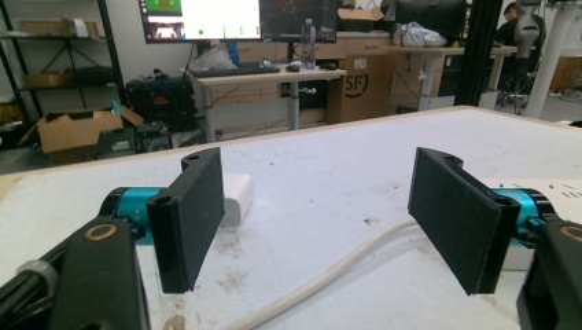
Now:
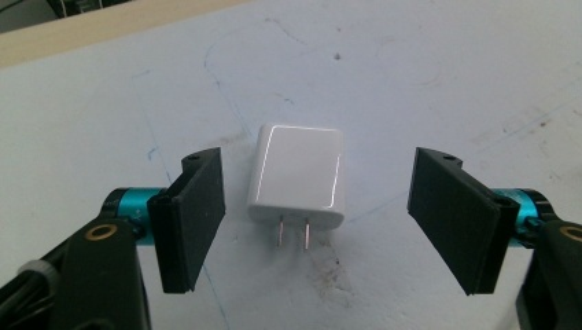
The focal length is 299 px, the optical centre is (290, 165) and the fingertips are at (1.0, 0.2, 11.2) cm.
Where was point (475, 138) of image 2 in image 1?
[348, 193]
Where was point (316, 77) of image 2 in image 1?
[255, 171]
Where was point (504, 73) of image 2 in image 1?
[376, 168]
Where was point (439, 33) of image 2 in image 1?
[339, 154]
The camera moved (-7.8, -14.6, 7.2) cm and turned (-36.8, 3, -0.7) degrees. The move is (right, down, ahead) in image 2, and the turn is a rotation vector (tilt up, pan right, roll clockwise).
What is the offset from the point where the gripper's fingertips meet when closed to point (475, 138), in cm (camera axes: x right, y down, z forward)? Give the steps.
In image 1: (348, 193)
Lens distortion: small
Without the rotation = (348, 193) rotated by (36.8, -3, 0.7) degrees = (340, -16)
Parallax in y = -16 - 138 = -154 px
Pixels from centre = -16 - 165 = -181 px
Depth = (focal length × move down - pixels from centre × move ahead) / parallax = (299 × (-14.6) - (-181) × 7.2) / (-154) = (-4365.4 - (-1303.2)) / (-154) = -3062.2 / (-154) = 19.9 cm
Right of the camera = (x - centre x) × depth / focal length = (475 - 290) × 19.9 / 299 = 12.3 cm
Down from the camera = (y - centre y) × depth / focal length = (138 - 165) × 19.9 / 299 = -1.8 cm
From the fingertips = (right, down, depth) - fingertips = (12.3, -1.8, 19.9) - (1.0, 0.2, 11.2) = (11.3, -2.0, 8.7) cm
Between the fingers? no
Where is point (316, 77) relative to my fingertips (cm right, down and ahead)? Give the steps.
In image 1: (255, 171)
Lens distortion: small
Without the rotation = (255, 171) rotated by (36.8, -3, 0.7) degrees = (230, -51)
Parallax in y = -51 - 77 = -128 px
Pixels from centre = -51 - 165 = -216 px
Depth = (focal length × move down - pixels from centre × move ahead) / parallax = (299 × (-14.6) - (-216) × 7.2) / (-128) = (-4365.4 - (-1555.2)) / (-128) = -2810.2 / (-128) = 22.0 cm
Right of the camera = (x - centre x) × depth / focal length = (316 - 290) × 22.0 / 299 = 1.9 cm
Down from the camera = (y - centre y) × depth / focal length = (77 - 165) × 22.0 / 299 = -6.5 cm
From the fingertips = (right, down, depth) - fingertips = (1.9, -6.5, 22.0) - (1.0, 0.2, 11.2) = (0.9, -6.7, 10.8) cm
Between the fingers? no
